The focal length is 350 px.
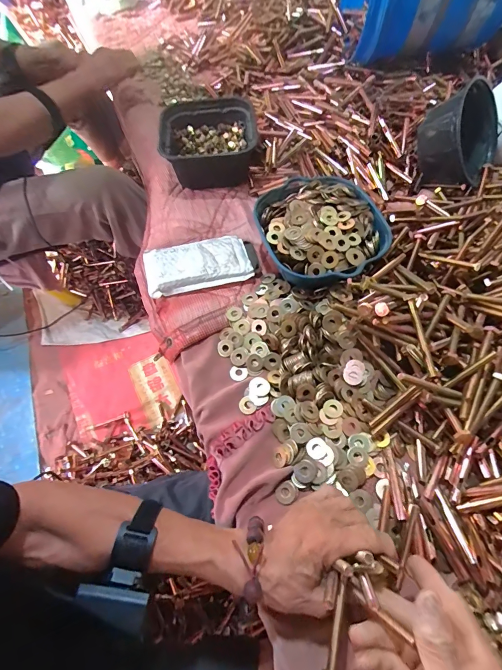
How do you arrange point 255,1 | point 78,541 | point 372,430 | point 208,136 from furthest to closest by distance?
point 255,1
point 208,136
point 372,430
point 78,541

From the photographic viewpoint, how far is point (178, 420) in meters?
0.904

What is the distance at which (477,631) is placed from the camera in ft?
0.834

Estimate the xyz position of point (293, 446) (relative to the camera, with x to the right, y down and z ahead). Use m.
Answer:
(0.053, 0.138, 0.432)

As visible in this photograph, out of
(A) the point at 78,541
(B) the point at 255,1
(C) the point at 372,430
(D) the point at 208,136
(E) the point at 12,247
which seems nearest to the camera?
(A) the point at 78,541

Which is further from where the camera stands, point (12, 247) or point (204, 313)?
point (12, 247)

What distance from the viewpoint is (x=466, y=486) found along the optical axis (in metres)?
0.402

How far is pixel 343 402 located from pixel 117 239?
0.660 metres

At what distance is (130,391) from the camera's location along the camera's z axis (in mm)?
963

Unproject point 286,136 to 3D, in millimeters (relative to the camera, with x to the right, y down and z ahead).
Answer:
(70, -398, 697)

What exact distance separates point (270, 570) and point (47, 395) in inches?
34.29

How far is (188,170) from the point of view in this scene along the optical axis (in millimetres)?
638

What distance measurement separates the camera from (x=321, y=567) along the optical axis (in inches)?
12.32

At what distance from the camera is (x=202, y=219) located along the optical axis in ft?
2.003

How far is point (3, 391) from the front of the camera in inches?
37.93

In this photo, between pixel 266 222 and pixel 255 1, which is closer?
pixel 266 222

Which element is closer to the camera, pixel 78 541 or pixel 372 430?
pixel 78 541

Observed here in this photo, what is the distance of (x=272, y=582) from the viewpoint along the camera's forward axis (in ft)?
1.041

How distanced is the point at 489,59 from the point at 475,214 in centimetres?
46.9

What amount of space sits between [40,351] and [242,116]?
0.842 m

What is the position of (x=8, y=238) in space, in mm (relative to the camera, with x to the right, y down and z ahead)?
(-534, -212, 768)

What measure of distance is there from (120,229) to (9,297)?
57.7 cm

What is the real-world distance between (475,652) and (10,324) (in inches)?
49.51
